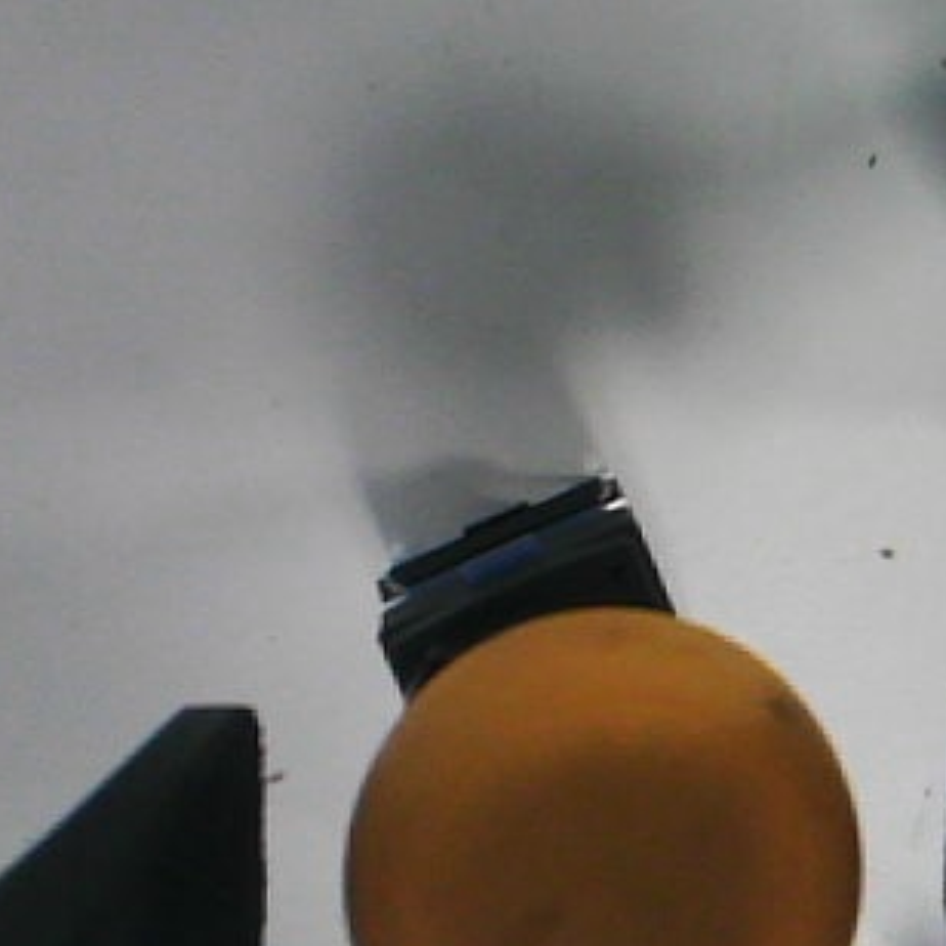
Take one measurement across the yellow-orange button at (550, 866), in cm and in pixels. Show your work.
Actual span ≈ 3.8 cm
Edges: (345, 866), (861, 866)
Apparent span = 861 − 345 = 516 px
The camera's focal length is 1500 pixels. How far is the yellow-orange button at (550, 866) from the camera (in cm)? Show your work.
Distance from the camera = focal length × actual span / apparent span = 1500 × 3.8 / 516 = 11.0 cm
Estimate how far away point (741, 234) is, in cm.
18.8
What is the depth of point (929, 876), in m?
0.196
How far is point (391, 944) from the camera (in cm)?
10.9
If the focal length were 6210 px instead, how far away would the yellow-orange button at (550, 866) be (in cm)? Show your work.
Distance from the camera = focal length × actual span / apparent span = 6210 × 3.8 / 516 = 45.7 cm
